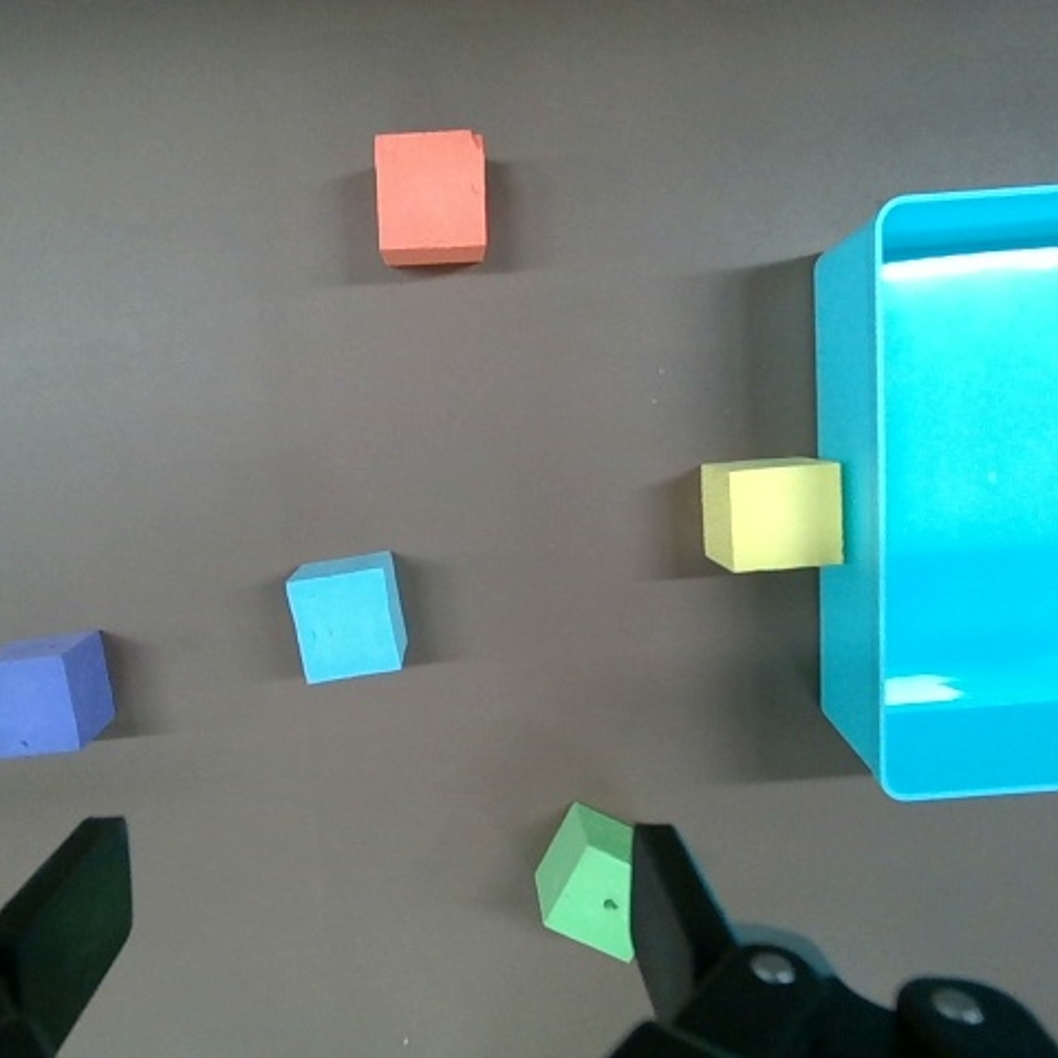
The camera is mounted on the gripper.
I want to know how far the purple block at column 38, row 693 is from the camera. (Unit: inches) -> 20.0
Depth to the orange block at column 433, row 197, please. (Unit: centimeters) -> 46.0
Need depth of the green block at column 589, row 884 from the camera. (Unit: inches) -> 20.5
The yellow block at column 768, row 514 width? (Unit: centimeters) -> 8.3
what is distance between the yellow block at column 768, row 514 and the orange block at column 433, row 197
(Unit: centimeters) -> 25.7
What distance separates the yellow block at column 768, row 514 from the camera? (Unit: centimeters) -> 48.4
